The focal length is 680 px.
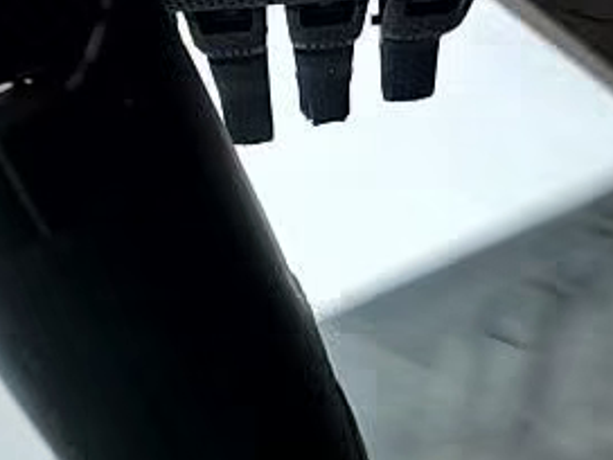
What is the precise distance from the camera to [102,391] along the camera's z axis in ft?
0.200

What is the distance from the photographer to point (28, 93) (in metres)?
0.049

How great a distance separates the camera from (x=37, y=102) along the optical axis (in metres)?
0.049

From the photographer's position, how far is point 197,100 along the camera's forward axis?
60mm

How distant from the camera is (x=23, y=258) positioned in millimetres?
53

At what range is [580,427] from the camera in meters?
0.960

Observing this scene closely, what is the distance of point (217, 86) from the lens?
0.148 metres

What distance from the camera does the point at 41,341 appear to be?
0.058 metres
